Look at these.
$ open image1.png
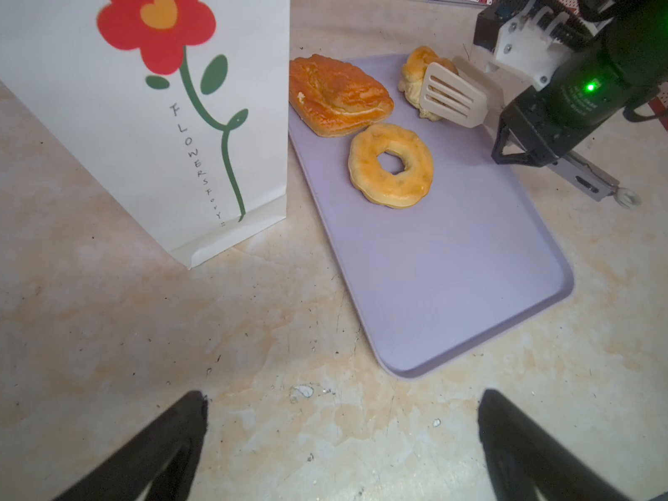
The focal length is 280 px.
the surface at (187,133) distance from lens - 15.0 cm
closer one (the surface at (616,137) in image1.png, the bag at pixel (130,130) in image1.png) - the bag at pixel (130,130) in image1.png
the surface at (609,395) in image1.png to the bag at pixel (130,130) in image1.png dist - 46.6 cm
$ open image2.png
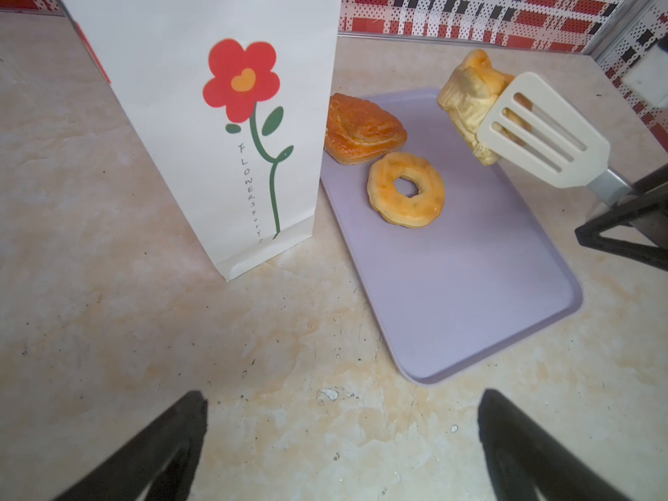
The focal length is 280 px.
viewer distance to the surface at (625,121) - 53.0 cm
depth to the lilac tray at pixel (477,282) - 33.8 cm
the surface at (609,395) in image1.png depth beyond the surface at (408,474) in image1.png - 5.3 cm
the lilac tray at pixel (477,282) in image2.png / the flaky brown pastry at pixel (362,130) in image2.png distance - 22.8 cm
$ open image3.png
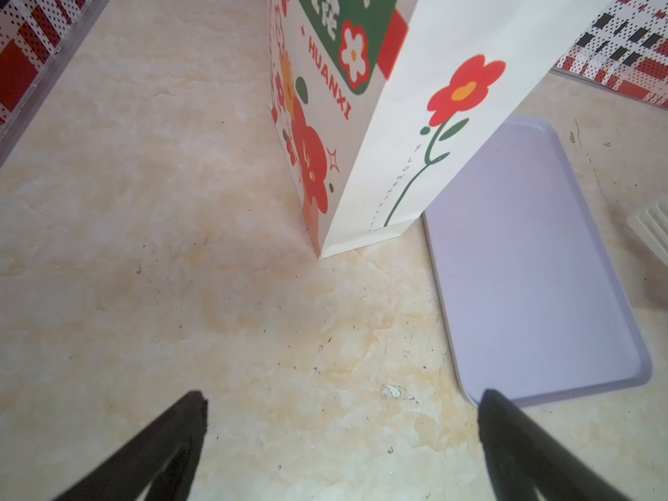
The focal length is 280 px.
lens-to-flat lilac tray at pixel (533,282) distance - 35.1 cm
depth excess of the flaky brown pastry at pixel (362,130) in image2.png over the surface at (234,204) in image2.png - 15.1 cm
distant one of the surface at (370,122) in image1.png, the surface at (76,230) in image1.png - the surface at (370,122) in image1.png
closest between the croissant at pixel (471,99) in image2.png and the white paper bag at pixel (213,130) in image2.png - the white paper bag
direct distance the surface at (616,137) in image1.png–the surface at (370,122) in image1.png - 43.7 cm
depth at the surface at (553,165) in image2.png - 20.9 cm
